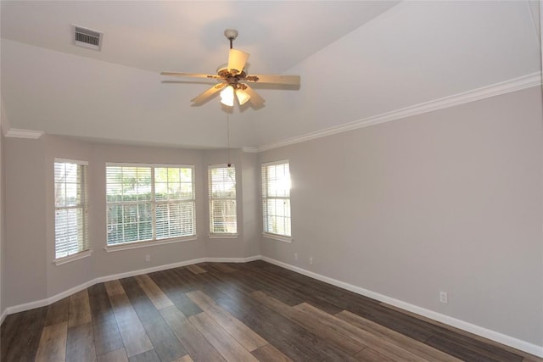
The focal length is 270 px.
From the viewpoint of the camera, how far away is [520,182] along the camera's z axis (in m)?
2.65

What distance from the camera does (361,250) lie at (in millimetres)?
4094

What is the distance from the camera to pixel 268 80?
2.66 m

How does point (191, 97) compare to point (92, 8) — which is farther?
point (191, 97)

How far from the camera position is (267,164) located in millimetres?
6031

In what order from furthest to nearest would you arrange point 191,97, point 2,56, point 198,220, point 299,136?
point 198,220 → point 299,136 → point 191,97 → point 2,56

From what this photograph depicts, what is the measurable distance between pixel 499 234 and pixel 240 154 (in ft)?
15.0

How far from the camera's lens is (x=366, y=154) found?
13.2ft

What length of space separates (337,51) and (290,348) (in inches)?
131

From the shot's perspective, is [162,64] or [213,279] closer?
[162,64]

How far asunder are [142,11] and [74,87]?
176 cm

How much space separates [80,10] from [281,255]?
16.0ft

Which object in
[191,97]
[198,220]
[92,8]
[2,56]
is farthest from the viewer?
[198,220]

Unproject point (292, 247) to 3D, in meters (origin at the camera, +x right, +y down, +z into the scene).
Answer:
(0.42, 1.33, 5.40)

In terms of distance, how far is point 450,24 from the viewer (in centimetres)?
242

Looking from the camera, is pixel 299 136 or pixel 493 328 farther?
pixel 299 136

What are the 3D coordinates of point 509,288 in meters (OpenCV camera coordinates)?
(2.40, 1.09, 2.72)

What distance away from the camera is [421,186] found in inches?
134

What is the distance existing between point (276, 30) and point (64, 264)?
4.70 metres

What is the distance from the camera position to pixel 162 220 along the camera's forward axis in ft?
18.7

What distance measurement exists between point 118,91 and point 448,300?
501 cm

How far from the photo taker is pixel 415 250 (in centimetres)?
345

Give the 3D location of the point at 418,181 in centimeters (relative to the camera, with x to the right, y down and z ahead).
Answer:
(187, 0, 342)
